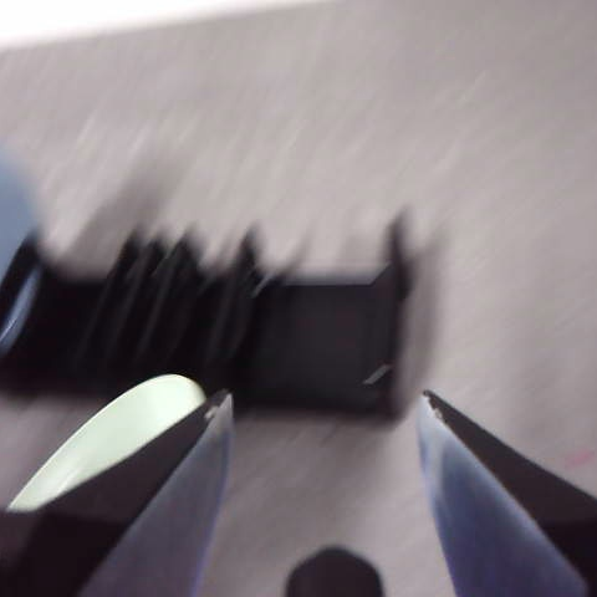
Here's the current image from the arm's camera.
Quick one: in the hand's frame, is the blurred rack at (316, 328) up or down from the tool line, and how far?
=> down 105 mm
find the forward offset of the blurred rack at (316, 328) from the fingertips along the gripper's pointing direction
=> 275 mm
